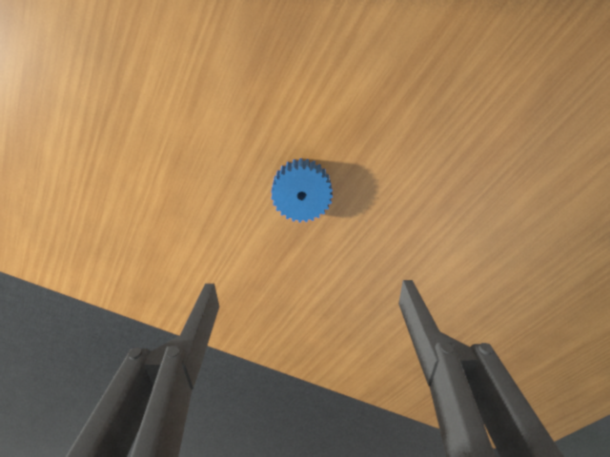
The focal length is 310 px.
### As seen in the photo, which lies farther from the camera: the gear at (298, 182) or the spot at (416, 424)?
The spot at (416, 424).

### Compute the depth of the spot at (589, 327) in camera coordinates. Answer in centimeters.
Around 38.1 centimeters.

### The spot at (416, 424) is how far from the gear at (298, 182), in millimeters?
Around 1998 millimeters.

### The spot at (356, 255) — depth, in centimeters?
Around 32.2 centimeters.

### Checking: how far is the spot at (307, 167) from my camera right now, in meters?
Around 0.250 meters.

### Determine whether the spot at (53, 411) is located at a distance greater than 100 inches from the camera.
No.

